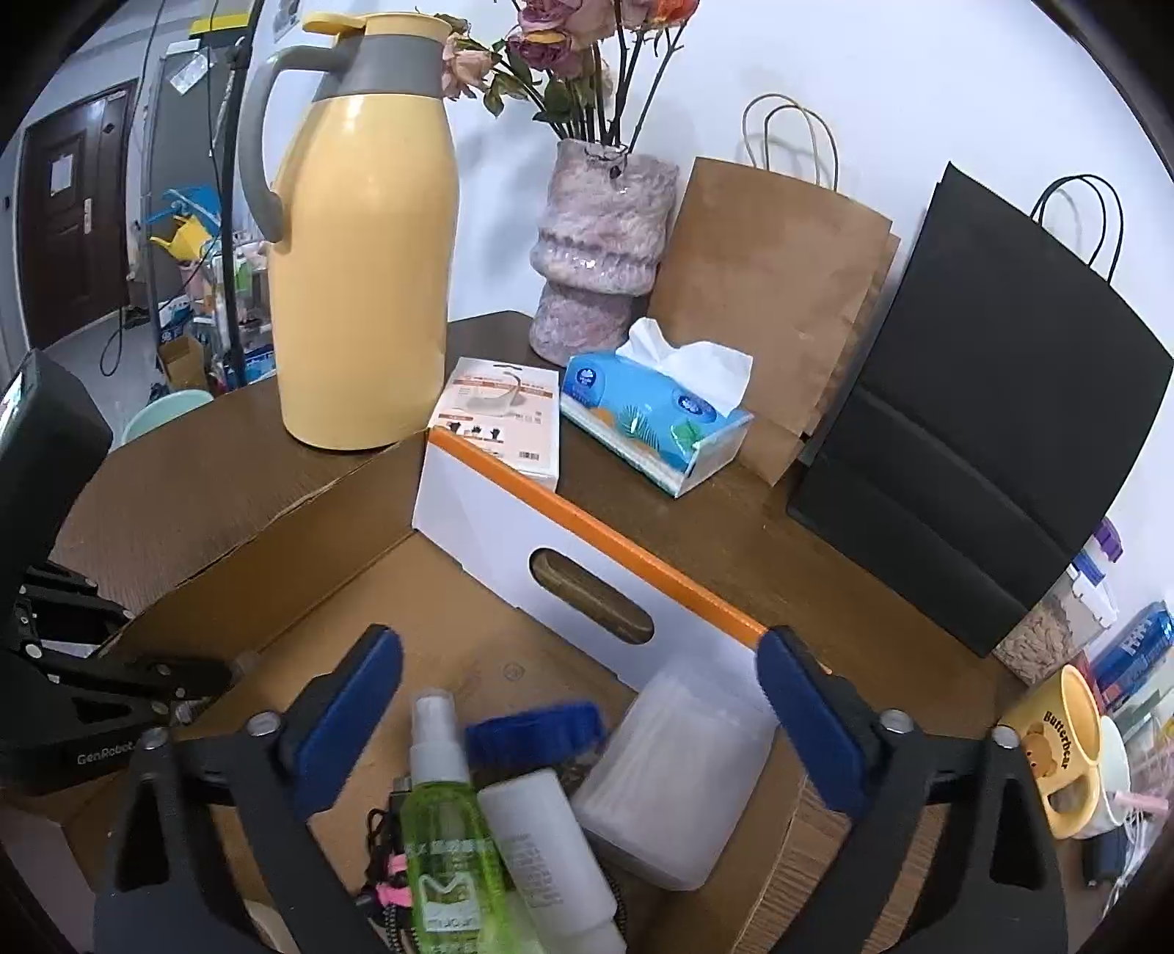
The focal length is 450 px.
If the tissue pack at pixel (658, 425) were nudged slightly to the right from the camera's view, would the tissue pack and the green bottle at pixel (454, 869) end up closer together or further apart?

further apart

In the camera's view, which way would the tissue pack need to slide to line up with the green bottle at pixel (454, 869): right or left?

left

